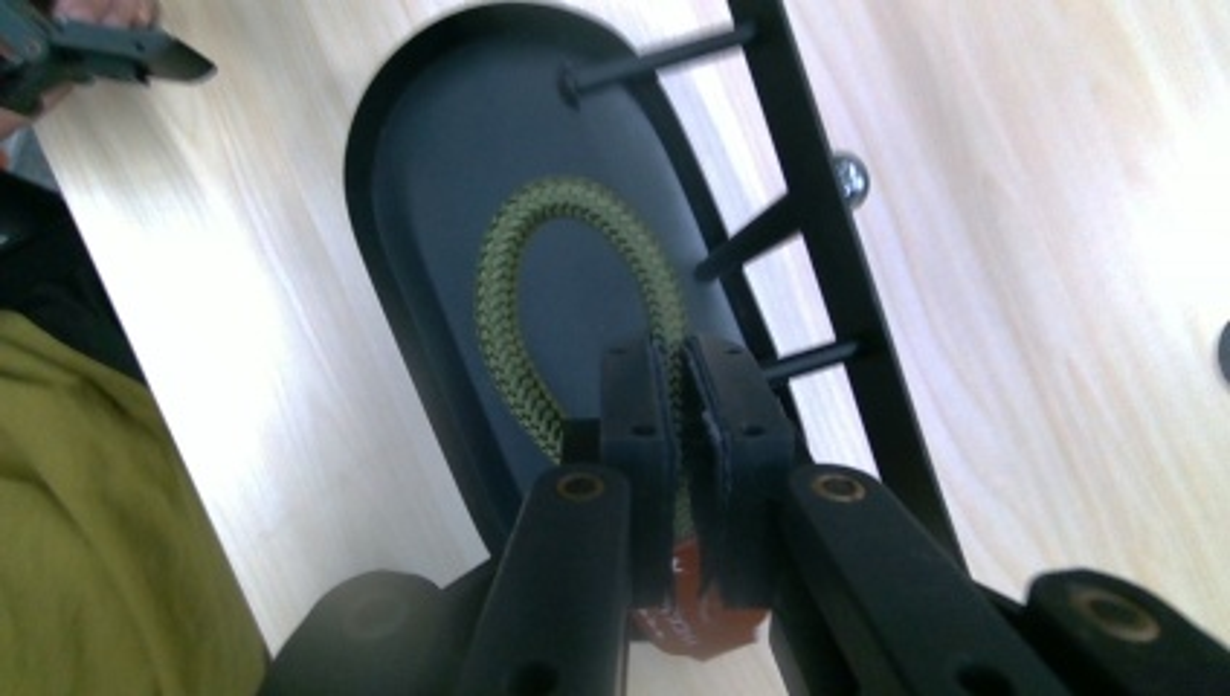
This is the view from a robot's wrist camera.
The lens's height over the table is 31 cm.
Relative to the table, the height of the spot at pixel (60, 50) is 10 cm.
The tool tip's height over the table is 20 cm.
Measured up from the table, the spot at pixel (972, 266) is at 0 cm.
